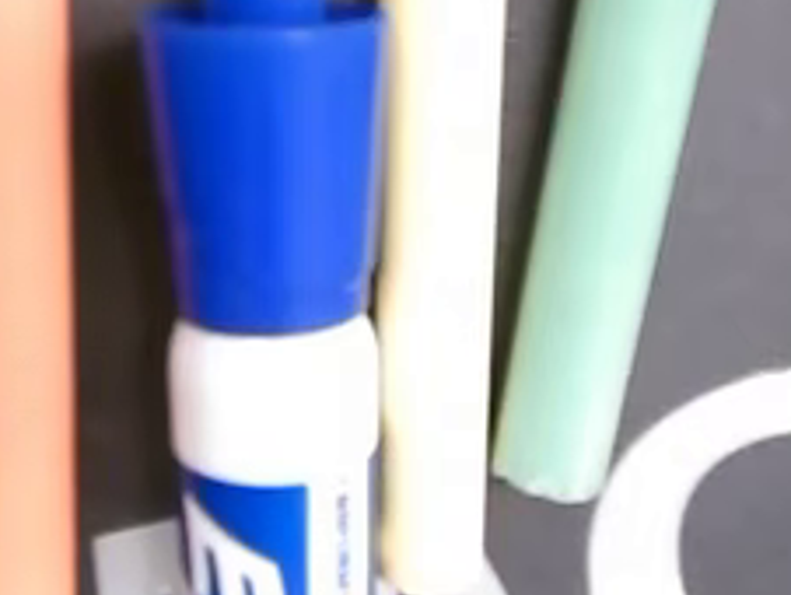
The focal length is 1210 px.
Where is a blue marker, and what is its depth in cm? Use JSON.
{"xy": [264, 75], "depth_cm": 8.1}
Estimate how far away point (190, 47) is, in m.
0.08
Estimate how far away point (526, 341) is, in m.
0.10
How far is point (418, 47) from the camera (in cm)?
9.1
